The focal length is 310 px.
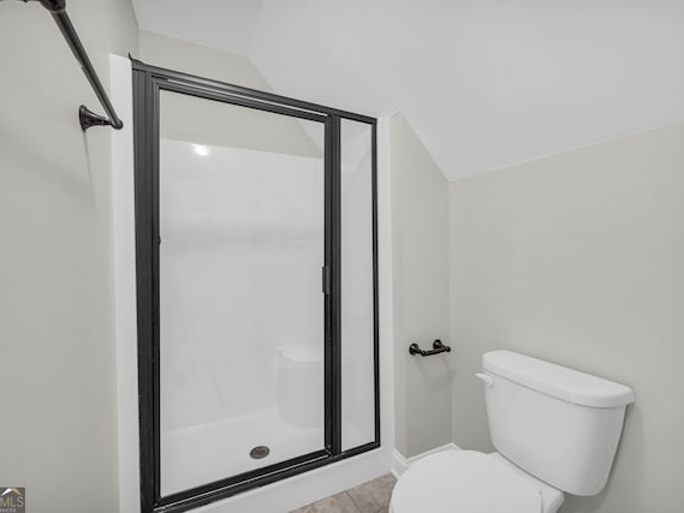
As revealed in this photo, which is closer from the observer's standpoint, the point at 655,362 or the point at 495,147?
the point at 655,362

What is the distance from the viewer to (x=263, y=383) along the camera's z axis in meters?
1.80

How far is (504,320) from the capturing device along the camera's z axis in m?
1.44

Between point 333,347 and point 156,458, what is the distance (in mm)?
826

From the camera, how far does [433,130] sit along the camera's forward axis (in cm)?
151

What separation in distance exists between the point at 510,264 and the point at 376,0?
119 cm

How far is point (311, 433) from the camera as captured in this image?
5.16ft

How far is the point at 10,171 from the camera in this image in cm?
49

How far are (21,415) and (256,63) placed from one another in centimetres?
189

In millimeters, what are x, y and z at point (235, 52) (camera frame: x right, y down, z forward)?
(-615, -1169, 1766)

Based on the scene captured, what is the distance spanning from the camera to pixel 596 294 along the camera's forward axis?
3.72 ft

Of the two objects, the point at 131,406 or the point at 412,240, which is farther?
the point at 412,240

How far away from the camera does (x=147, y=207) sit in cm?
116

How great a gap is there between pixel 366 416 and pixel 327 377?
1.11ft

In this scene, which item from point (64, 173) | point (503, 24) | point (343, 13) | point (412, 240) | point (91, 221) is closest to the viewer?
point (64, 173)

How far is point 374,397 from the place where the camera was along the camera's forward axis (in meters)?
1.65

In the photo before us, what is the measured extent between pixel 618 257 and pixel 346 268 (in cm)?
105

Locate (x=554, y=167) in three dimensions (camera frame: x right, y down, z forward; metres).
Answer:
(0.83, -0.35, 1.24)

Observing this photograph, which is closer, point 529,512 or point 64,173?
point 64,173

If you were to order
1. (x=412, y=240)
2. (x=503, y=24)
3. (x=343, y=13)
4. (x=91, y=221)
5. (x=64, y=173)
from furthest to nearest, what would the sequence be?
(x=412, y=240) → (x=343, y=13) → (x=503, y=24) → (x=91, y=221) → (x=64, y=173)

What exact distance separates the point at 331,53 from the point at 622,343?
1.61 m

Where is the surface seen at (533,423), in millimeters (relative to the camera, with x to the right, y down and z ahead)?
(681, 597, 1134)

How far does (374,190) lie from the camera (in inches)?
64.3
